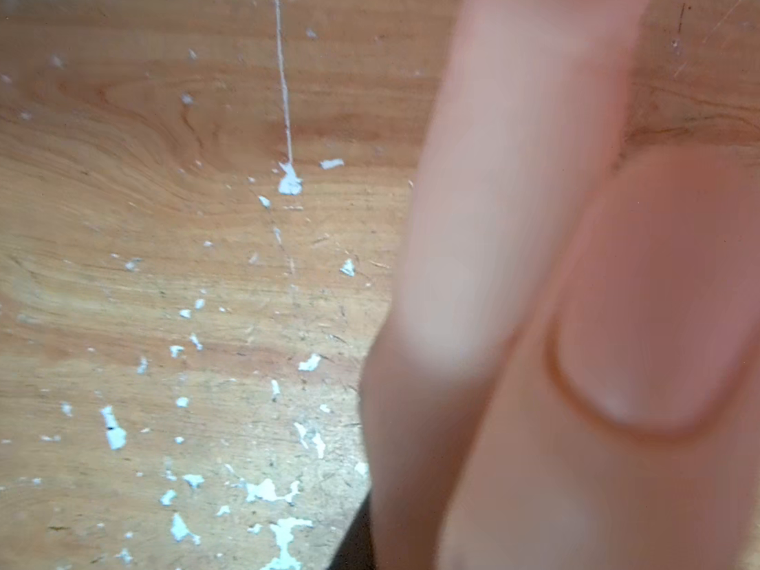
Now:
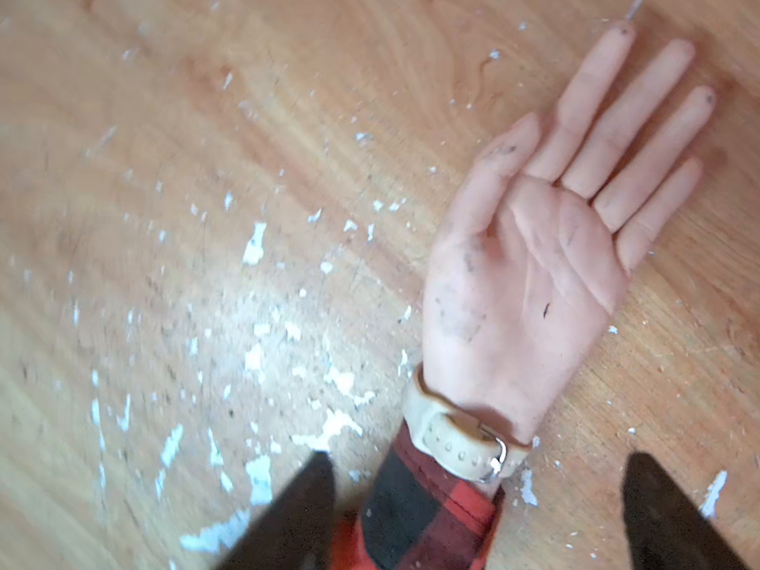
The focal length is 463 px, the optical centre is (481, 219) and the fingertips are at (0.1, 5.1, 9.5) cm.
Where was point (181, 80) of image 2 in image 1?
out of view
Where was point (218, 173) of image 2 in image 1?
[43, 392]
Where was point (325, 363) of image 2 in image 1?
[240, 486]
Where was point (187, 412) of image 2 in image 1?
out of view
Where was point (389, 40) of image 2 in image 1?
[94, 162]
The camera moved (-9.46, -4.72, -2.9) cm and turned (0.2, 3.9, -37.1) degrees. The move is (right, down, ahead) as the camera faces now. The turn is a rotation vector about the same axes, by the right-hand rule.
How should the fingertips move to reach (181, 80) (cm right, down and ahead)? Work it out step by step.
Same point in image 1: out of view, so can't triangulate
Depth ≈ 23.5 cm
Right of the camera ≈ -15.2 cm
Down from the camera ≈ -6.5 cm
Offset = (right, down, depth) - fingertips = (-15.2, -6.5, 23.5) - (0.1, 5.1, 9.5) = (-15.3, -11.6, 14.0) cm
Is that point where the fingertips would close? no
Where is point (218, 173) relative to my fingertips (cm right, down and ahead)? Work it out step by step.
Same point in image 1: (43, 392)
Lens distortion: small
Corrected for the turn = (43, 392) rotated by (-0.2, -3.9, 37.1) degrees = (-38, 74)
Shift in x = -38 - 218 = -256 px
Pixels from centre = -38 - 481 = -519 px
Depth = (focal length × move right - pixels from centre × move ahead) / shift = (463 × (-9.46) - (-519) × (-2.9)) / (-256) = (-4379.98 - 1505.1) / (-256) = -5885.08 / (-256) = 23.0 cm
Right of the camera ≈ -13.1 cm
Down from the camera ≈ -2.1 cm
Offset = (right, down, depth) - fingertips = (-13.1, -2.1, 23.0) - (0.1, 5.1, 9.5) = (-13.2, -7.2, 13.5) cm
Is that point where the fingertips would close? no
